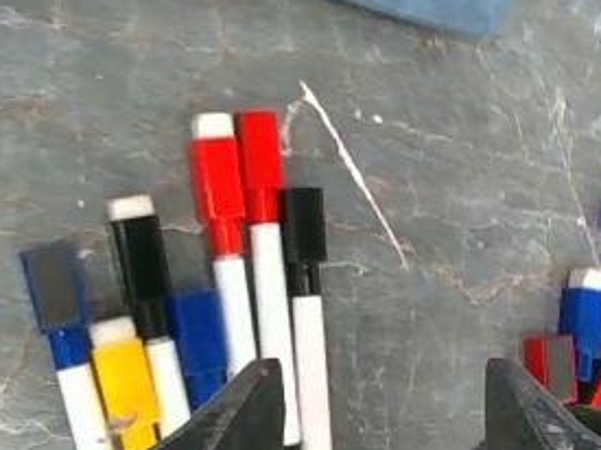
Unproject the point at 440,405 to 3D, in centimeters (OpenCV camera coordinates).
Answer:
(4.7, 6.1, 28.1)

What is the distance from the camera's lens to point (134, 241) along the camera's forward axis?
241 mm

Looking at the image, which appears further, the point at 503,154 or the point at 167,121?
the point at 503,154

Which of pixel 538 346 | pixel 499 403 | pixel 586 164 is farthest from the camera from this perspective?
pixel 586 164

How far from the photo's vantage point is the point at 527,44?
311mm

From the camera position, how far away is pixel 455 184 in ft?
0.962

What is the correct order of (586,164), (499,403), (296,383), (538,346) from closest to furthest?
1. (499,403)
2. (296,383)
3. (538,346)
4. (586,164)

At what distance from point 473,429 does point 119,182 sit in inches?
5.54

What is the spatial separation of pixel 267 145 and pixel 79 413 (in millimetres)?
92

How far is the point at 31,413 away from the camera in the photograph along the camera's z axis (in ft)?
0.780

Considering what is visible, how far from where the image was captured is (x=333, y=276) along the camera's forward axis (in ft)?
0.896

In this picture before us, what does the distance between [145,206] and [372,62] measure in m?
0.094

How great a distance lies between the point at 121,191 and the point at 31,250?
33 mm

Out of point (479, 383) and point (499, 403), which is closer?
point (499, 403)

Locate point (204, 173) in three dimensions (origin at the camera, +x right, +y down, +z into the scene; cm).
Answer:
(-2.7, -1.4, 25.1)

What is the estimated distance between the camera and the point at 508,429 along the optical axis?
0.111 metres

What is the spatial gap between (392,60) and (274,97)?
0.045 metres

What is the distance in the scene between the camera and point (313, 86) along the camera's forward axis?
0.914ft

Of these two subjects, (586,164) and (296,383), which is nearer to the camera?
(296,383)

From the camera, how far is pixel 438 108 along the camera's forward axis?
0.294 m

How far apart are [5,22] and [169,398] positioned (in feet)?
0.373

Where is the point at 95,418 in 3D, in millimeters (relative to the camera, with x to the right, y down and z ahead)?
(-55, 52, 235)

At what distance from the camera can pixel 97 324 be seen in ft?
0.775
